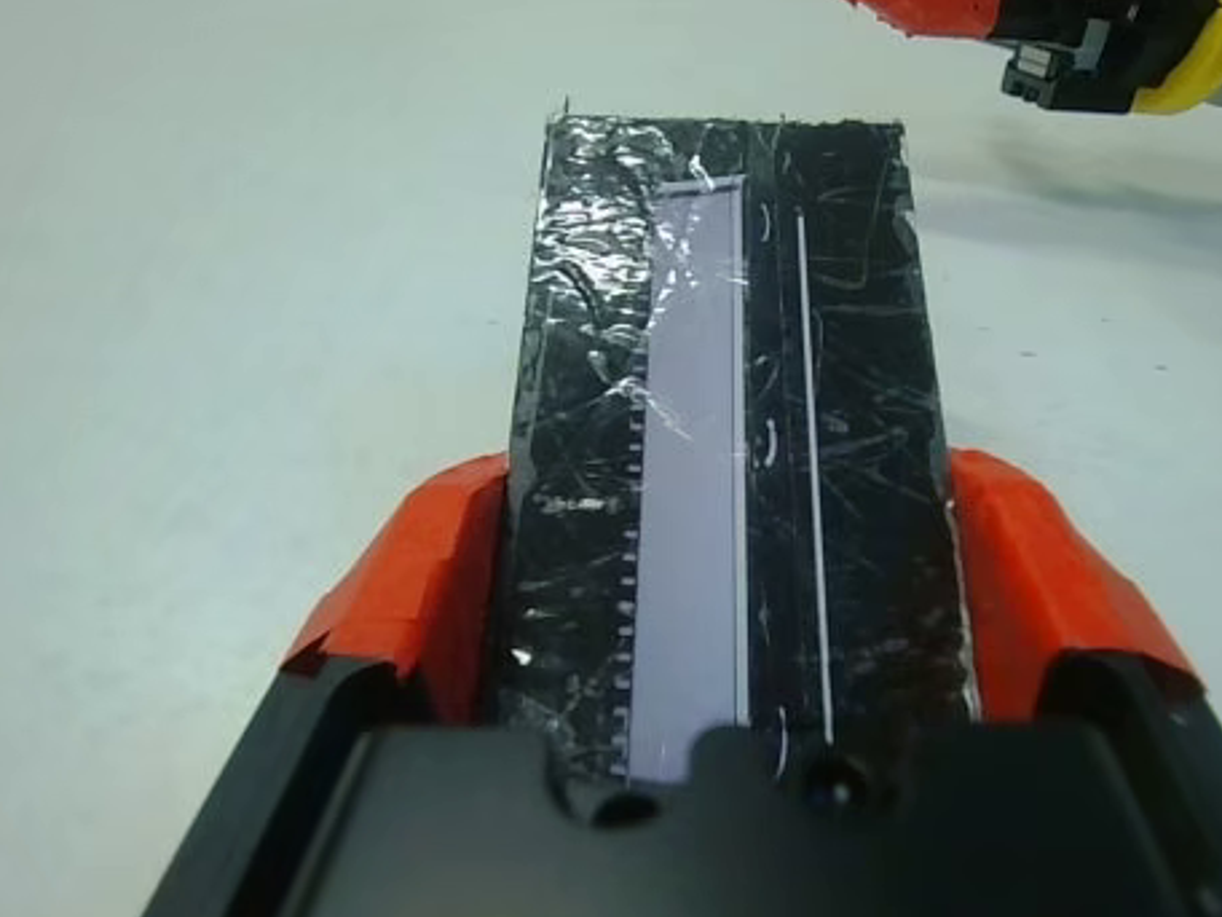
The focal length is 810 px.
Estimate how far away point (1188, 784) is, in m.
0.069
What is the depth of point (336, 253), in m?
0.191
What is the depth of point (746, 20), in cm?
36.6
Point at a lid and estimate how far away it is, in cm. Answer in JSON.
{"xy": [730, 411], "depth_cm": 11.7}
